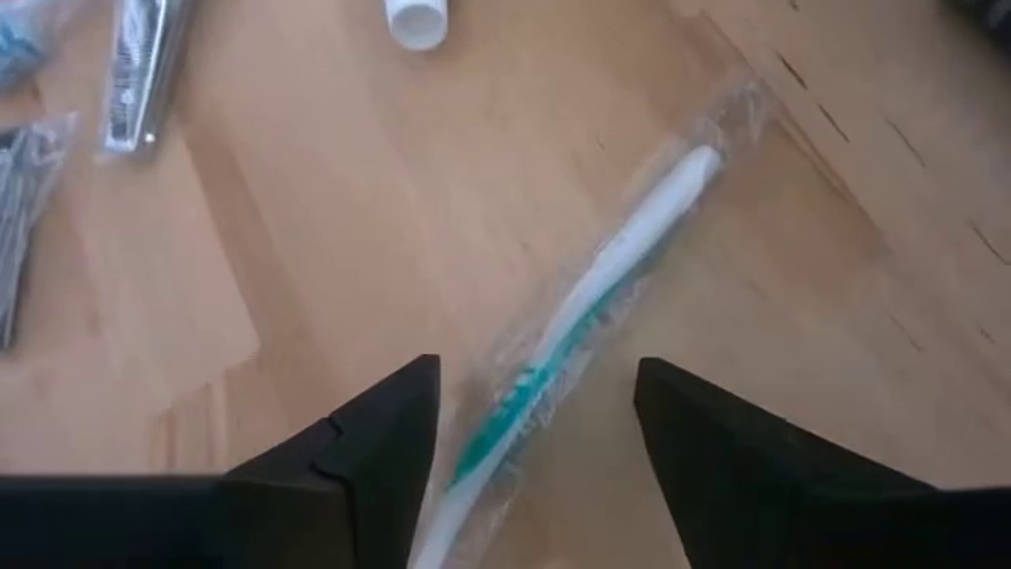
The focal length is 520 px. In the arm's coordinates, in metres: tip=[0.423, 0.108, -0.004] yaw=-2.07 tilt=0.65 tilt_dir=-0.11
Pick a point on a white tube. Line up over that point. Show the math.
White tube: at (427, 37)
Going straight down, the gripper lands at: (555, 377)
Gap right in the image ≈ -0.031 m
Gap up in the image ≈ 0.088 m
Image right, in the arm's axes = (cos(yaw), sin(yaw)) = (cos(-2.07), sin(-2.07)) = (-0.479, -0.878)
Image up, in the arm's axes = (-sin(yaw), cos(yaw)) = (0.878, -0.479)
Move = gap right · image right + gap up · image up = -0.031 · (-0.479, -0.878) + 0.088 · (0.878, -0.479) = (0.092, -0.015) m
Goal = tip + move = (0.423, 0.108) + (0.092, -0.015) = (0.515, 0.093) m
Distance to move = √(0.092² + (-0.015)²) = 0.093 m
Lined up already (within 0.02 m)? 0.093 ≥ 0.02, so no
